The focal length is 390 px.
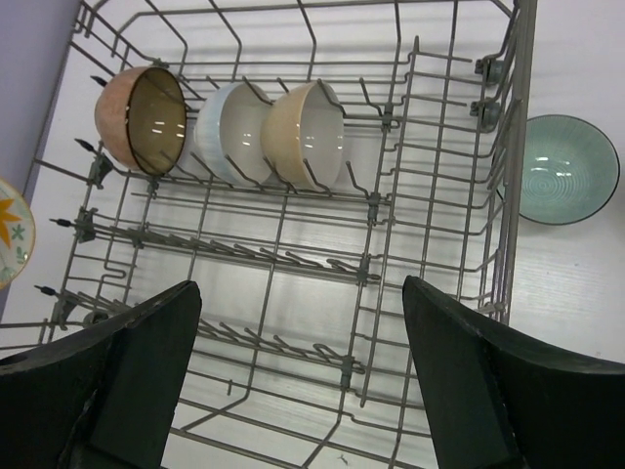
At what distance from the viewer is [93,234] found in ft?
1.66

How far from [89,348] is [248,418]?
16.93 inches

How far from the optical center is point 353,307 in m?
0.45

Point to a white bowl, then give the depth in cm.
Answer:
(229, 127), 40.9 cm

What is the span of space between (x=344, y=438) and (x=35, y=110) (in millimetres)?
702

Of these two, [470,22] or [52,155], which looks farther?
[52,155]

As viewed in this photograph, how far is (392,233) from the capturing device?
446 millimetres

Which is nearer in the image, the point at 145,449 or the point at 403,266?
the point at 145,449

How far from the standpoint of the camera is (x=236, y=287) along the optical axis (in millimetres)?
487

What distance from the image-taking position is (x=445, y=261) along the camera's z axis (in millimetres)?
431

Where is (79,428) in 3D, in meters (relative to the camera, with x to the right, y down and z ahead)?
(-0.045, 0.037, 0.074)

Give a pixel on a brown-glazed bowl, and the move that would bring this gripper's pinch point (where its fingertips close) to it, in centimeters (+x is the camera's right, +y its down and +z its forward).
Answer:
[142, 117], offset (-20.5, -16.5, 31.9)

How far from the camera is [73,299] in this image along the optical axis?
1.574ft

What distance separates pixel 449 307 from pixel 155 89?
47.0 centimetres

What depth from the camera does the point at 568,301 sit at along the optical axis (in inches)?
15.73

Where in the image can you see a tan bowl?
[305, 132]

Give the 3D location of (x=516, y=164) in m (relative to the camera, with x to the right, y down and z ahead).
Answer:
(0.112, -0.040, 0.213)

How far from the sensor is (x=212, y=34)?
56.1 cm

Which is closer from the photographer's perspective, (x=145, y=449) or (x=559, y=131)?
(x=145, y=449)

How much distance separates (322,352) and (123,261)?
1.009 feet
